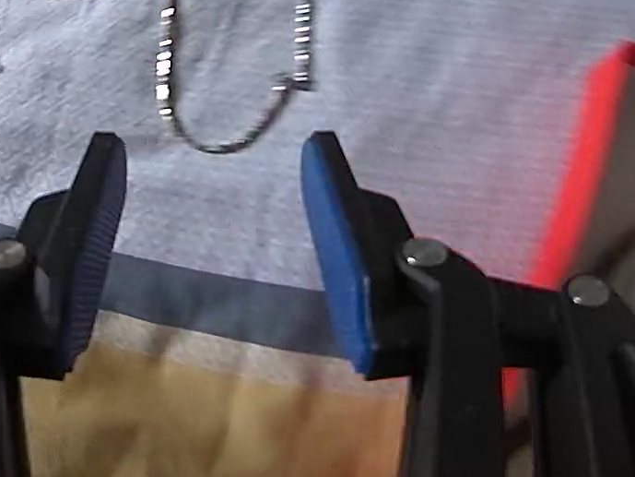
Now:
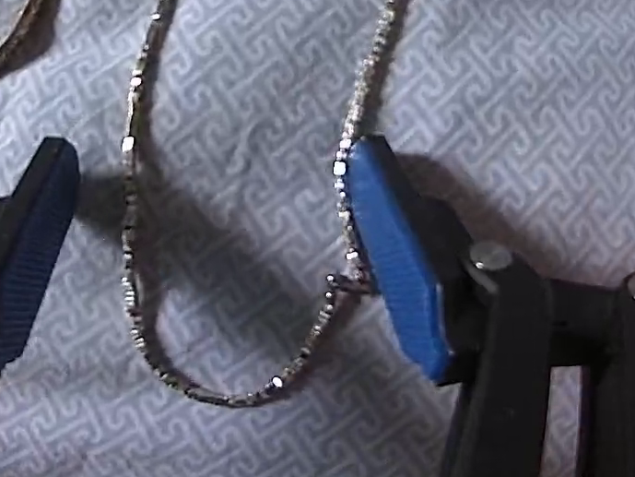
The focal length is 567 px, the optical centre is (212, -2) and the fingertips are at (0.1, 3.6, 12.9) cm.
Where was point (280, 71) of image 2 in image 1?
out of view
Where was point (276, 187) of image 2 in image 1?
[247, 37]
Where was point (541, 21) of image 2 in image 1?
out of view
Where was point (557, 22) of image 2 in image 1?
out of view
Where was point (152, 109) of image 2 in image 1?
out of view
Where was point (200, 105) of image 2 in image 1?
out of view
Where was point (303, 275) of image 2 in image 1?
[260, 81]
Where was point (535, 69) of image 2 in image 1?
out of view
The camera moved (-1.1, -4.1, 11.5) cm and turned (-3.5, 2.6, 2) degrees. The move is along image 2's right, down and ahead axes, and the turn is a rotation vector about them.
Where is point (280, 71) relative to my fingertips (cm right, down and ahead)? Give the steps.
In image 1: out of view, so can't triangulate
Depth ≈ 12.8 cm
Right of the camera = (x - centre x) * depth / focal length = (280 - 212) * 12.8 / 567 = 1.5 cm
Down from the camera = (y - centre y) * depth / focal length = (71 - (-2)) * 12.8 / 567 = 1.6 cm
From the fingertips = (right, down, depth) - fingertips = (1.5, 1.6, 12.8) - (0.1, 3.6, 12.9) = (1.4, -2.0, -0.1) cm
Is that point where the fingertips would close? no
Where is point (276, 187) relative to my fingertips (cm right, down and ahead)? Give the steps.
In image 1: (247, 37)
Lens distortion: small
Without the rotation = (247, 37) rotated by (3.5, -2.6, -2) degrees = (222, 1)
Disparity in y = 1 - 187 = -186 px
Pixels from centre = 1 - (-2) = 3 px
Depth = (focal length * move down - pixels from centre * move ahead) / disparity = (567 * (-4.1) - 3 * 11.5) / (-186) = (-2324.7 - 34.5) / (-186) = -2359.2 / (-186) = 12.7 cm
Right of the camera ≈ 1.5 cm
Down from the camera ≈ 4.4 cm
From the fingertips = (right, down, depth) - fingertips = (1.5, 4.4, 12.7) - (0.1, 3.6, 12.9) = (1.4, 0.8, -0.2) cm
Is that point where the fingertips would close? yes
